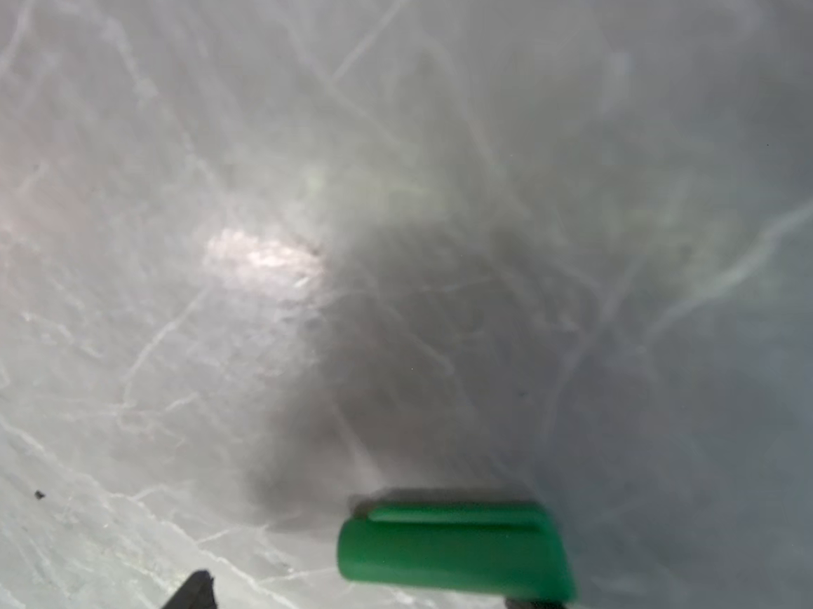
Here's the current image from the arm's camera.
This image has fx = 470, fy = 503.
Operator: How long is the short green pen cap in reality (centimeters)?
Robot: around 4.2 cm
